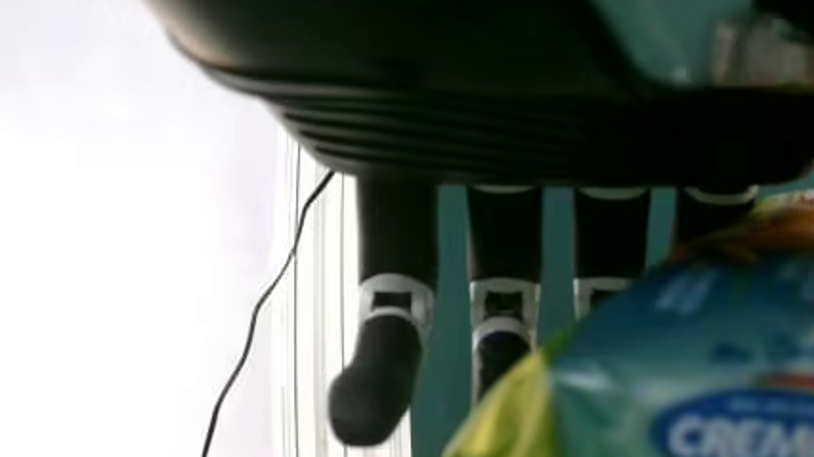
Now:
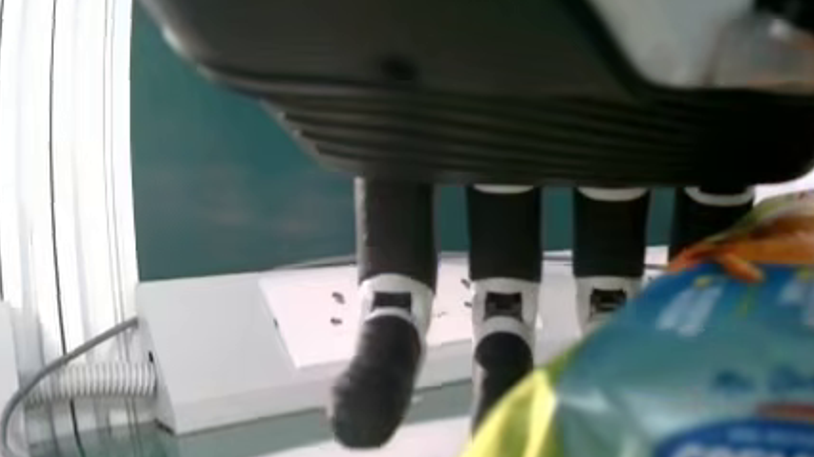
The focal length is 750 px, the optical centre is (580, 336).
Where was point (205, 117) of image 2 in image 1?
[463, 339]
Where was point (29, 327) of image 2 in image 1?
out of view
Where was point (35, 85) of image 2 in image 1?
[325, 307]
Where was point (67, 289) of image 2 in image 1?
out of view
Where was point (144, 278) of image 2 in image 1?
out of view
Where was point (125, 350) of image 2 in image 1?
out of view
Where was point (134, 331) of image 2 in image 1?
out of view
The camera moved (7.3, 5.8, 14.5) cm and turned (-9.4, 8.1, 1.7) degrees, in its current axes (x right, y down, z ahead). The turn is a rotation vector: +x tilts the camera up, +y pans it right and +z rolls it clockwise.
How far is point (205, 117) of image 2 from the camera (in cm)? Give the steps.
Match in image 1: (463, 339)
Lens distortion: too large to triangulate
Depth by eye ≈ 48.0 cm
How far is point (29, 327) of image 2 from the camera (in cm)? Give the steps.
Match in image 1: out of view, so can't triangulate
Depth by eye ≈ 39.9 cm
